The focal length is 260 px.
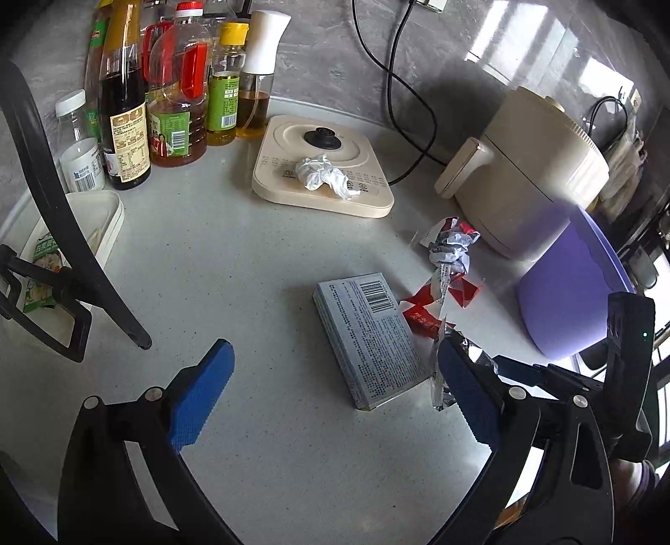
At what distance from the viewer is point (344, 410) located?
170 millimetres

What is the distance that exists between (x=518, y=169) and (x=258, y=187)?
0.35 metres

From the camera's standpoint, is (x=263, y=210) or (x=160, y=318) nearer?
(x=160, y=318)

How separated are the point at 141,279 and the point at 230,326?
0.09 m

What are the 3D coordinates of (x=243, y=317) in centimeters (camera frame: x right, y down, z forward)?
(-7.1, 3.8, 19.1)

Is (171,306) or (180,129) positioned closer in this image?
(171,306)

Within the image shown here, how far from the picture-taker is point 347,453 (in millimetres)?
150

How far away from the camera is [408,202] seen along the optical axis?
36.2 cm

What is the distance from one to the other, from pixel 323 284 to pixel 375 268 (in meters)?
0.08

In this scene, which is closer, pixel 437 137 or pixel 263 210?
pixel 263 210

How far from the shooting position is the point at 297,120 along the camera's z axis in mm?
368

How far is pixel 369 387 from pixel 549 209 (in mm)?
346

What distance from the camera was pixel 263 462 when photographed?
13.1 centimetres

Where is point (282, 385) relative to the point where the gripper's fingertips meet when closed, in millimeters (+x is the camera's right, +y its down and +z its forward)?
(-37, 49, 38)

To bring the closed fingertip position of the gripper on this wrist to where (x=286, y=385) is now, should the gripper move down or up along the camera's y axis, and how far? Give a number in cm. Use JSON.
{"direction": "down", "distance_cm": 4.9}

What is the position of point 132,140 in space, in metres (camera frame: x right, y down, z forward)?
(-0.216, -0.137, 0.186)

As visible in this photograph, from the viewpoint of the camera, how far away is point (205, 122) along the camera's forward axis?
265 mm

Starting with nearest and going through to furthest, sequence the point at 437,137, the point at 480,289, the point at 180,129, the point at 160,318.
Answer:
the point at 160,318 < the point at 180,129 < the point at 480,289 < the point at 437,137

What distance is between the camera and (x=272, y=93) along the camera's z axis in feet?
1.18

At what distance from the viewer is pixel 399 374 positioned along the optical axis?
0.18 meters

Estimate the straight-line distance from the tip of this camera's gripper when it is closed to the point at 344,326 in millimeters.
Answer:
58

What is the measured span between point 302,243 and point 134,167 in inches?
8.69

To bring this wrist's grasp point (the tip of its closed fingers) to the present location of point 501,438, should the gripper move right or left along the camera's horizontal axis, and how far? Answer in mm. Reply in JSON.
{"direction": "right", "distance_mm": 49}

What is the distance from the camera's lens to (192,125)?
0.789 feet

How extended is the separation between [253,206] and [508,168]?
1.152 feet

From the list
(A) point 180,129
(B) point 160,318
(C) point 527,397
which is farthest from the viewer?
(A) point 180,129

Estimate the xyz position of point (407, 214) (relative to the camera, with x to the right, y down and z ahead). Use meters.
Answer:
(0.101, -0.075, 0.342)
